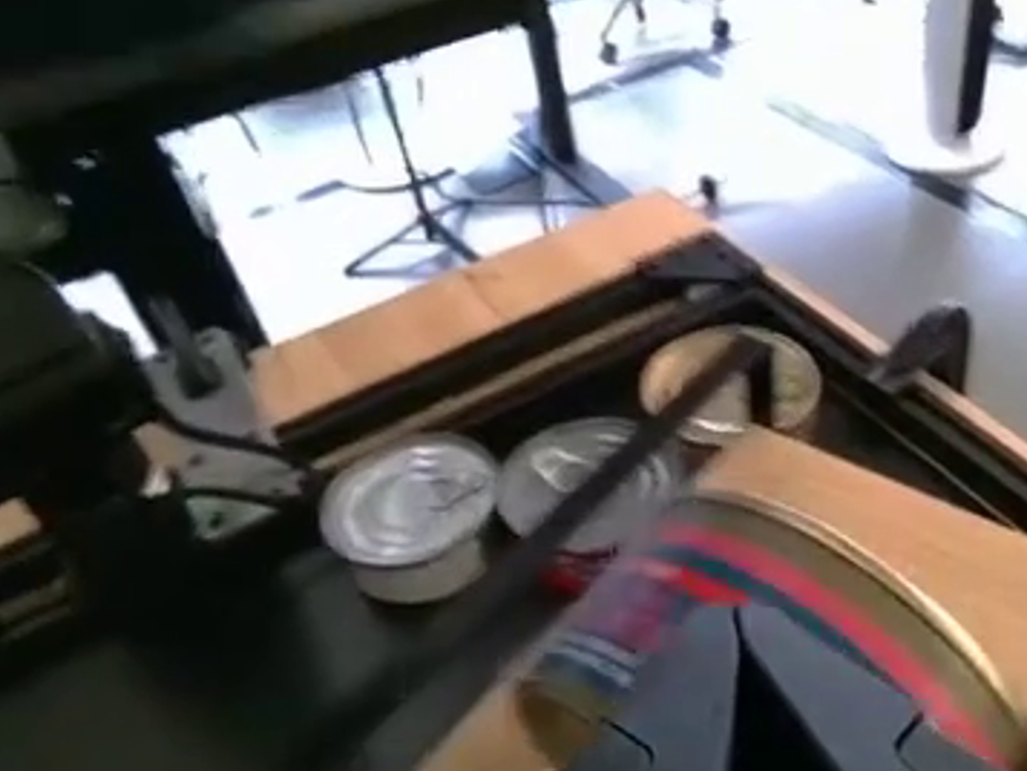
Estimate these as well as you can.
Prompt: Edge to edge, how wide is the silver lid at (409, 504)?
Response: around 8 centimeters

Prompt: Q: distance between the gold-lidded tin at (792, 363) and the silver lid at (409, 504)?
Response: around 20 centimeters

